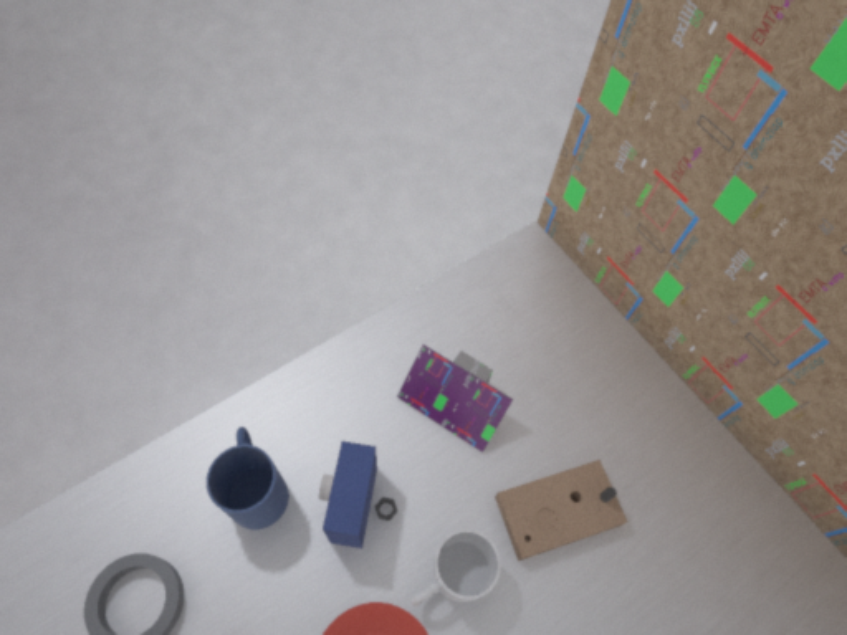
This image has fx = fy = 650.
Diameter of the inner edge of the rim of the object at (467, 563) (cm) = 7
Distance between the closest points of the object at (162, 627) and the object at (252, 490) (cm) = 8
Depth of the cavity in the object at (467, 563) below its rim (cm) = 6
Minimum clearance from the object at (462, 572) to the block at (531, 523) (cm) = 3
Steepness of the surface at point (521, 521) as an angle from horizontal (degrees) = 0
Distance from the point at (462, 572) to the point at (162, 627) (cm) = 35
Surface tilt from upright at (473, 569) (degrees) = 90
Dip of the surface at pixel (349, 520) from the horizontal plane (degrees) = 0
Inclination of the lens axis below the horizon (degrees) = 62
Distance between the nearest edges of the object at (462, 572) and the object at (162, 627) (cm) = 27
